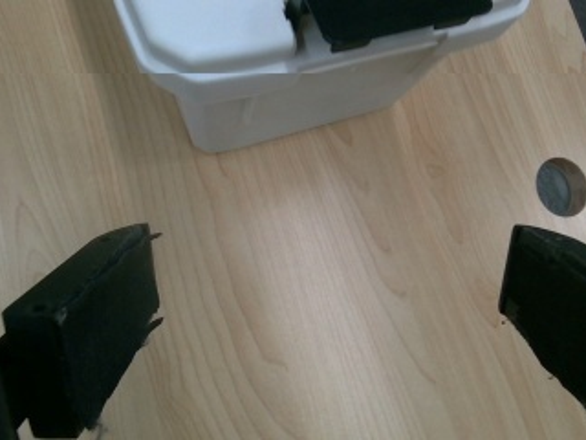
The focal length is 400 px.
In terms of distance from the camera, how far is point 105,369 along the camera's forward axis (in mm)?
72

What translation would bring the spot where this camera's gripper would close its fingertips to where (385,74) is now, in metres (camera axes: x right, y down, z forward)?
(0.041, -0.085, 0.103)

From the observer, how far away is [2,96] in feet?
0.844

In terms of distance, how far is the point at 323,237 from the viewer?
28.1cm

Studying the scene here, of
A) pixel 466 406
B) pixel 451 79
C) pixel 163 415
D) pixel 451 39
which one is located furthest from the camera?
pixel 451 79

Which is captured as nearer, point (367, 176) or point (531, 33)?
point (367, 176)

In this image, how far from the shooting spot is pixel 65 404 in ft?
0.208

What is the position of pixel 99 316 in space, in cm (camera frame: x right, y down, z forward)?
(-3.4, 1.7, 7.0)

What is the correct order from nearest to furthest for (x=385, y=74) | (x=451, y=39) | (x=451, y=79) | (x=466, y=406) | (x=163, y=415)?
(x=451, y=39), (x=385, y=74), (x=163, y=415), (x=466, y=406), (x=451, y=79)

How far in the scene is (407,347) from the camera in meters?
0.281

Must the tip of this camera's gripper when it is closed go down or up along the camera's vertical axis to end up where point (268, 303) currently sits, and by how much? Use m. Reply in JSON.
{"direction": "down", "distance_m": 0.050}

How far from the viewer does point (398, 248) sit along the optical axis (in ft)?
0.949

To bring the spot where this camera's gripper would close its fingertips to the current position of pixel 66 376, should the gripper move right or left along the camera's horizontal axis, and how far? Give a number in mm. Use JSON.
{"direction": "left", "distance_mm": 45}

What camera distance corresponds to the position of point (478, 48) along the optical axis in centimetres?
32.5

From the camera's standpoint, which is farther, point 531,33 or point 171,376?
point 531,33

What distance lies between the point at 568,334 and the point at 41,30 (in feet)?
1.081

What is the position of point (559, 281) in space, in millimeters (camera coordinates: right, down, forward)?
(51, 12, 75)

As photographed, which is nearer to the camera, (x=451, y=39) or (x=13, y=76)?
(x=451, y=39)

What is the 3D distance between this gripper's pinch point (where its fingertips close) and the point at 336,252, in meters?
0.170

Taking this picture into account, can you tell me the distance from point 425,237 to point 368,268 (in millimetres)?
51

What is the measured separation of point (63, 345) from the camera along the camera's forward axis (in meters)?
0.061

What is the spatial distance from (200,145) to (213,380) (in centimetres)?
15.2

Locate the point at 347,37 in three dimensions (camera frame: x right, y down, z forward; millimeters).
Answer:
(20, -68, 147)

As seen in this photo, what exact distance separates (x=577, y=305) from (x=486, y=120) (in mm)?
283

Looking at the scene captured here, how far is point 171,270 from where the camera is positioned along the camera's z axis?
0.854 feet

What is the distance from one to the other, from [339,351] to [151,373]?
0.404 feet

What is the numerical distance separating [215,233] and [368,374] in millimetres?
143
